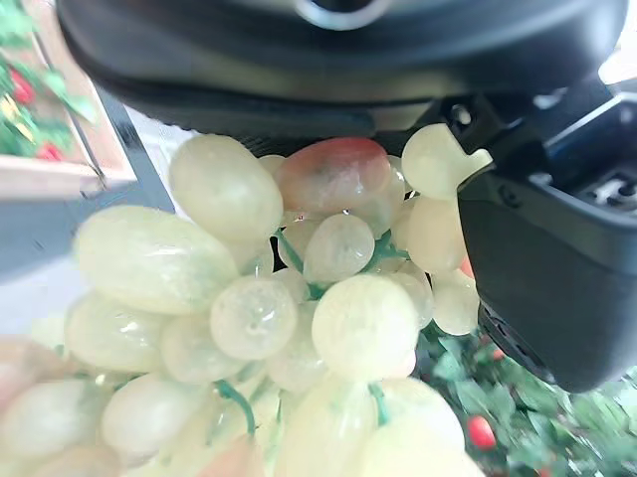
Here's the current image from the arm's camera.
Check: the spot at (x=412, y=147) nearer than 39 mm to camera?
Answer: No.
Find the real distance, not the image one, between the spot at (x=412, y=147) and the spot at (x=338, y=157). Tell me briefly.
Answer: Straight line: 17 mm.
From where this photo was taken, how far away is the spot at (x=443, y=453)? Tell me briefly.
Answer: 71 mm, roughly.
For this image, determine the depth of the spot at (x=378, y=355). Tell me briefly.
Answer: Depth: 70 mm.
